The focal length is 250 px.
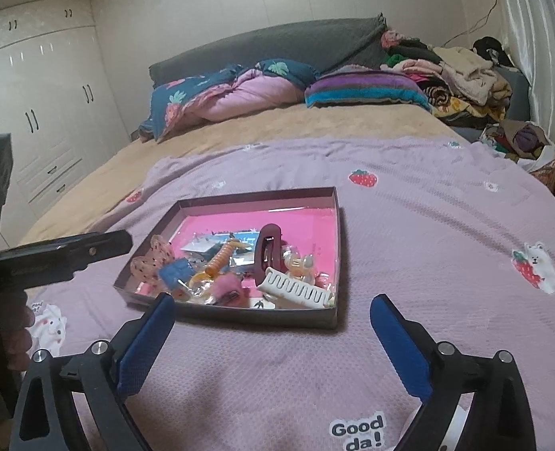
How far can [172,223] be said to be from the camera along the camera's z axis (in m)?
0.440

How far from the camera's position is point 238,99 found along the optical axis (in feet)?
3.928

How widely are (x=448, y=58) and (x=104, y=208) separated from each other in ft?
7.108

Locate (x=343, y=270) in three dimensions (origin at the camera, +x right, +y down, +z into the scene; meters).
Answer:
(0.082, 0.055, 0.295)

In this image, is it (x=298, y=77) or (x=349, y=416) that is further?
(x=298, y=77)

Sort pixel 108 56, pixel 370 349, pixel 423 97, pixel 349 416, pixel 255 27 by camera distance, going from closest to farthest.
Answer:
pixel 349 416
pixel 370 349
pixel 423 97
pixel 255 27
pixel 108 56

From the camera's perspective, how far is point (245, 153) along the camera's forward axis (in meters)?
0.665

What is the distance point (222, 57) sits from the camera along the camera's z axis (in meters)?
1.736

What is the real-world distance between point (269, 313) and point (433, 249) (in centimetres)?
22.9

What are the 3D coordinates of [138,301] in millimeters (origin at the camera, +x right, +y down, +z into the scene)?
(-190, 104, 286)

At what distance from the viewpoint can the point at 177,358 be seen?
23.0 cm

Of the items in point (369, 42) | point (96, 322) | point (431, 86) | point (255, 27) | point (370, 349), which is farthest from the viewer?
point (255, 27)

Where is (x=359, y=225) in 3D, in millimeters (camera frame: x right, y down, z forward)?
(121, -1, 351)

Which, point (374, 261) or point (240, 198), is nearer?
point (374, 261)

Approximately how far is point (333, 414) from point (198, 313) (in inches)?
7.17

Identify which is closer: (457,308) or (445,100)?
(457,308)

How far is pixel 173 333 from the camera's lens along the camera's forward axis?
257 mm

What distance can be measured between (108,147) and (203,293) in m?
2.801

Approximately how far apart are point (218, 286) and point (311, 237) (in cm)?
15.4

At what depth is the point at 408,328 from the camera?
0.078 meters

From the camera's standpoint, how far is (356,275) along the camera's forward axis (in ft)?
0.926

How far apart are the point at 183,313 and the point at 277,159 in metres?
0.448

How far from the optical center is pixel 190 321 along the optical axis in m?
0.270
